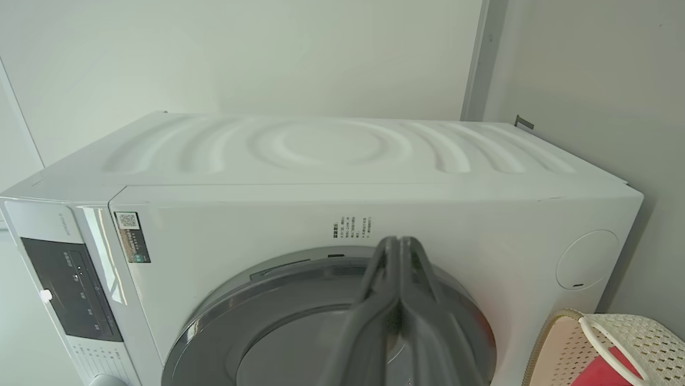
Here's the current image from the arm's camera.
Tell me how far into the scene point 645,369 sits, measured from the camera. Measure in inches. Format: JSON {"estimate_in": 11.8}
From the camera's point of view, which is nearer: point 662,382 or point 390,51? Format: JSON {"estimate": "point 662,382"}
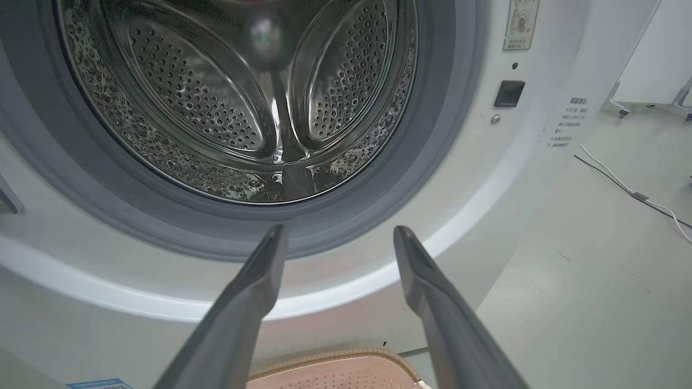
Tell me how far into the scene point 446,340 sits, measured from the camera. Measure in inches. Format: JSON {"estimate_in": 2.2}
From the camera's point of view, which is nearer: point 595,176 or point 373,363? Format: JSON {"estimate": "point 373,363"}
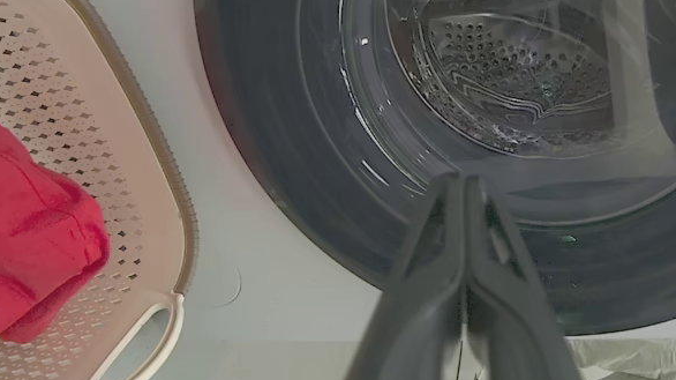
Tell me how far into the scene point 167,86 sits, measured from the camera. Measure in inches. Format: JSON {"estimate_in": 18.4}
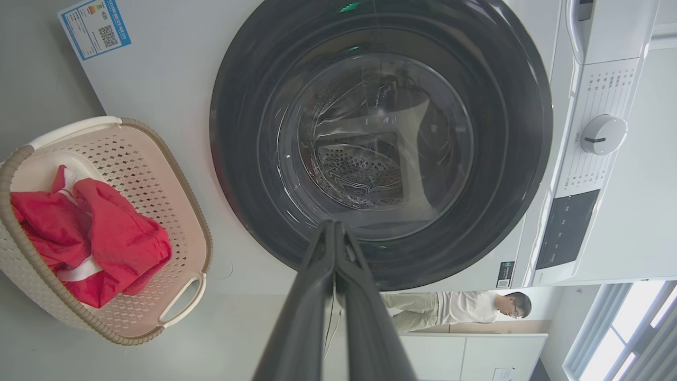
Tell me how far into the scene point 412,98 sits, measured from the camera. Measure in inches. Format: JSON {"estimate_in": 14.5}
